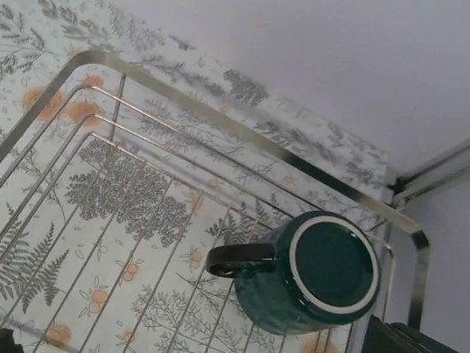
To grasp the teal mug seen at column 306, row 275, the gripper must open about 7.6 centimeters.
The real-world length of the teal mug seen at column 306, row 275 comes to approximately 11.3 centimeters.
Along the camera's viewing axis, the dish rack seen at column 146, row 349 is 31.8 centimeters out.
The teal mug seen at column 306, row 275 appears at a camera distance of 25.3 centimeters.
distance from the teal mug seen at column 306, row 275 to the dish rack seen at column 146, row 349 is roughly 15.2 centimeters
